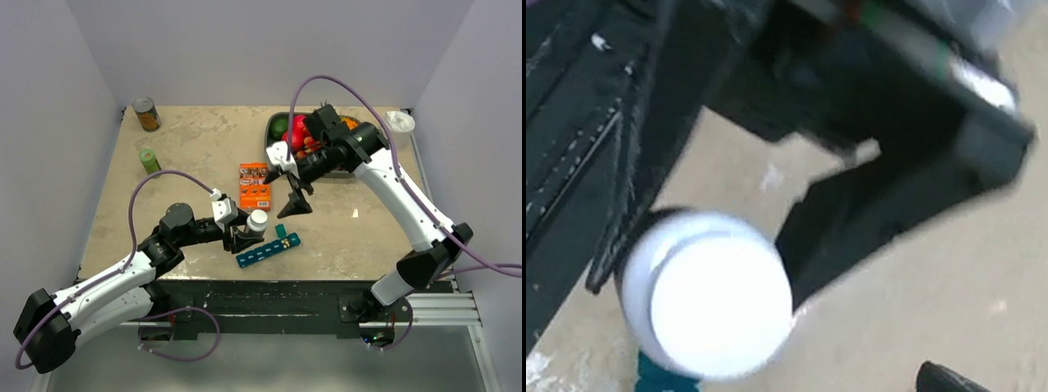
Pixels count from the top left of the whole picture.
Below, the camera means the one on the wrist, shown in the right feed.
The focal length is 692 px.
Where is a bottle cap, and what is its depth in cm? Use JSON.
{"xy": [708, 293], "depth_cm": 18.2}
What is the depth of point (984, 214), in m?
0.491
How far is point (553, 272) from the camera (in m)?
0.432
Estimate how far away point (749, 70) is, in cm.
21.2
